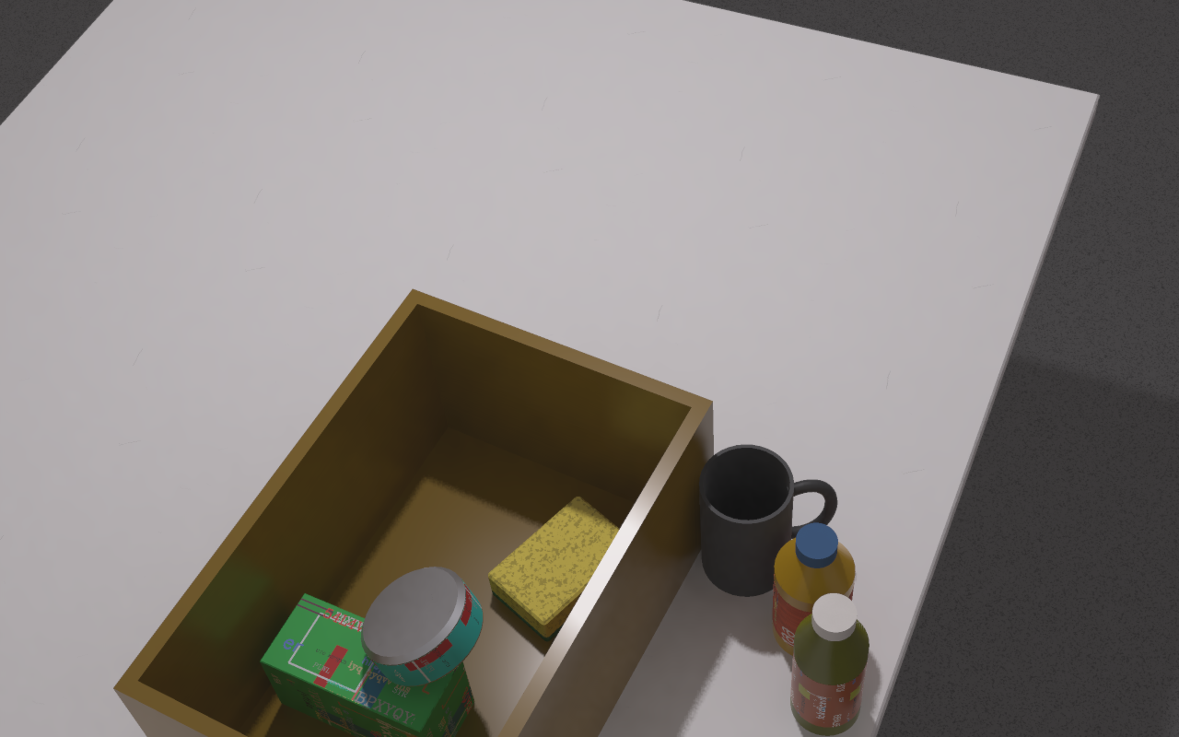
| lens-to-box @ <351, 684> distance | 3.8 ft |
| the mug @ <749, 497> depth estimate | 4.1 ft |
| the point at <246, 718> / the mug @ <749, 497> distance | 1.4 ft |
